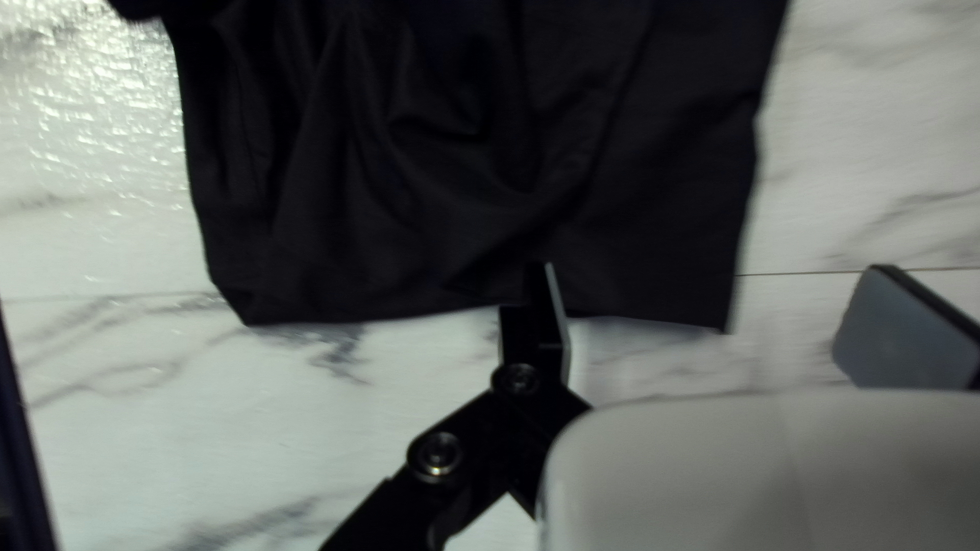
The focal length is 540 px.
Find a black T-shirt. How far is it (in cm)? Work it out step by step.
Location: (440, 140)
Edges: (188, 163), (755, 163)
Size in pixels = 755 - 188 = 567 px
True size ≈ 27.8 cm
Depth = focal length × true size / size in pixels = 540 × 27.8 / 567 = 26.5 cm
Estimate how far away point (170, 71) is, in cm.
24.7
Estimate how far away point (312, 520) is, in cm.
30.7
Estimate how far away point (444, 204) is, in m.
0.25
